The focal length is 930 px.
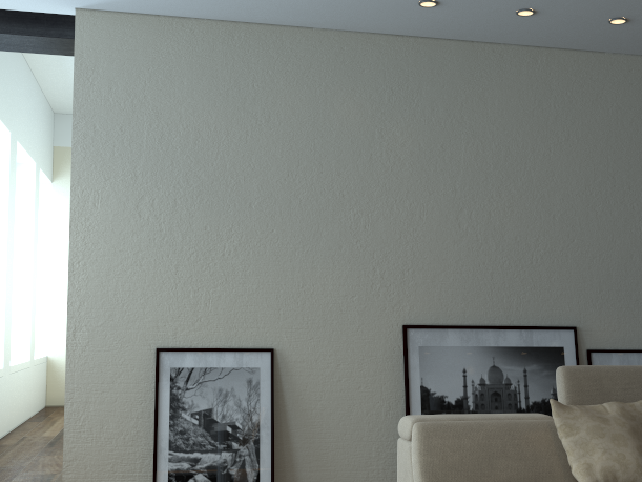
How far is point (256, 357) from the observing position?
5.68m

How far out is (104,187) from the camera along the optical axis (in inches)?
222

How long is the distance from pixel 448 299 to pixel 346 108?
1.37 metres

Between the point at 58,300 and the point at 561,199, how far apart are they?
8.47m

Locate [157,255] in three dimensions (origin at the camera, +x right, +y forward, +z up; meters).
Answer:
(-0.98, 5.66, -0.09)

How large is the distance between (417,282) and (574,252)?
110 cm

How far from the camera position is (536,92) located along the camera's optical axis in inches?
242

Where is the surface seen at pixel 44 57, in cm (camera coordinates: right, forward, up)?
(-294, 1027, 195)

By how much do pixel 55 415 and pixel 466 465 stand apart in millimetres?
8389

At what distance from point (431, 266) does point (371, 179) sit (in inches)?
26.6

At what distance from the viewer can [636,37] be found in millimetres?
5918

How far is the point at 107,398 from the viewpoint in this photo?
5545mm

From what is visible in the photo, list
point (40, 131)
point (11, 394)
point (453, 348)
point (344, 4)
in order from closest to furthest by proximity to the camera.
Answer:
point (344, 4), point (453, 348), point (11, 394), point (40, 131)

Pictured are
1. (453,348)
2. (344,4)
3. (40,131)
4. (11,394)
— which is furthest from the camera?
(40,131)

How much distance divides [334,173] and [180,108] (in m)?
1.02

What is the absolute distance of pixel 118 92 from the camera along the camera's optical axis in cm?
571

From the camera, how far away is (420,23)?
5787 mm

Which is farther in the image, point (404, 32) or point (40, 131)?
point (40, 131)

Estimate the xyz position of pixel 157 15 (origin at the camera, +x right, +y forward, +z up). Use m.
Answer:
(-0.99, 5.78, 1.36)

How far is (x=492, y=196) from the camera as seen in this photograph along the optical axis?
6.04 m

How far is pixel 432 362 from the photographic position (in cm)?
582

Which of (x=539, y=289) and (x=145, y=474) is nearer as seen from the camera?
(x=145, y=474)

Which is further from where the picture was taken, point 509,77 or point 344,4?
point 509,77
